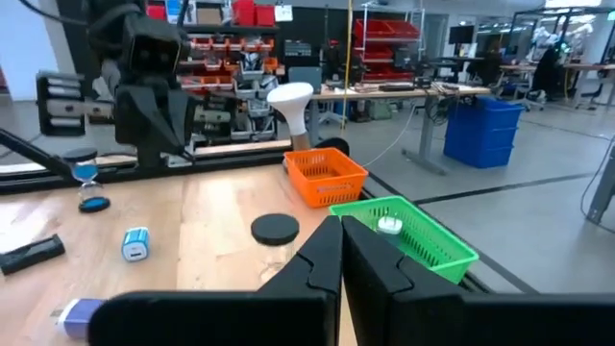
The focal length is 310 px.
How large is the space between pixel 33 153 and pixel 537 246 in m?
2.527

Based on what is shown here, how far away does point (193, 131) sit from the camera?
36.1cm

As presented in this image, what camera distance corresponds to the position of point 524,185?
2.864m

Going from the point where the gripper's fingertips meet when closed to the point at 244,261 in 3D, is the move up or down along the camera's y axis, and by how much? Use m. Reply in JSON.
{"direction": "down", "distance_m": 0.096}

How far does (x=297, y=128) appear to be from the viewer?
0.680 m

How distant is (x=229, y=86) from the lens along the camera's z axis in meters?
2.372

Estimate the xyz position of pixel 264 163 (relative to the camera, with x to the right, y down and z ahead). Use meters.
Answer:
(-0.106, -0.028, 0.754)

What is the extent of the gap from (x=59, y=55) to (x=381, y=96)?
14.181 feet

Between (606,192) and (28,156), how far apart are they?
320.5 centimetres

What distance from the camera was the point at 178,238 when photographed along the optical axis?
46.4 centimetres

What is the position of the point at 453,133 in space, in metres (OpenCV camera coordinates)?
(1.616, -0.475, 3.453)

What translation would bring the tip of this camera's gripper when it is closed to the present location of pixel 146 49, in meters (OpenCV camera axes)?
(-0.167, -0.141, 0.189)

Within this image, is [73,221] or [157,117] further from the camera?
[73,221]

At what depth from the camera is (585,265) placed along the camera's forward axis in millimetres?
1824

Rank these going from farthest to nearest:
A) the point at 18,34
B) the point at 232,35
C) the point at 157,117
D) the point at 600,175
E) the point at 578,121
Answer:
the point at 578,121
the point at 18,34
the point at 600,175
the point at 232,35
the point at 157,117

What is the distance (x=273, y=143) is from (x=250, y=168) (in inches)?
5.88

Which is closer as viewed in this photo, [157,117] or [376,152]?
[157,117]

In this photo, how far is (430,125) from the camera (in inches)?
127.69

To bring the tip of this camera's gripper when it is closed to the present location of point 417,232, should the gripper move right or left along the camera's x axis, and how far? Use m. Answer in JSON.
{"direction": "right", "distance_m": 0.135}

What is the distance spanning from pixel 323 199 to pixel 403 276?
48.3 cm

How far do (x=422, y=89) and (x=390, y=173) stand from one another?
0.850 m

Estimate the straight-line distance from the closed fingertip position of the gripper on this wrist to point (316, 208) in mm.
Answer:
444

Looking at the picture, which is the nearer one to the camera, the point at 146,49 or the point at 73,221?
the point at 146,49

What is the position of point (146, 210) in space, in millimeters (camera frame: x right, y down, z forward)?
(-287, 61, 547)

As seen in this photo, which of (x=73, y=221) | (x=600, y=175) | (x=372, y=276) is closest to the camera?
(x=372, y=276)

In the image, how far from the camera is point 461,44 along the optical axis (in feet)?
14.231

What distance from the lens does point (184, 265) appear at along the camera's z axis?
1.336 feet
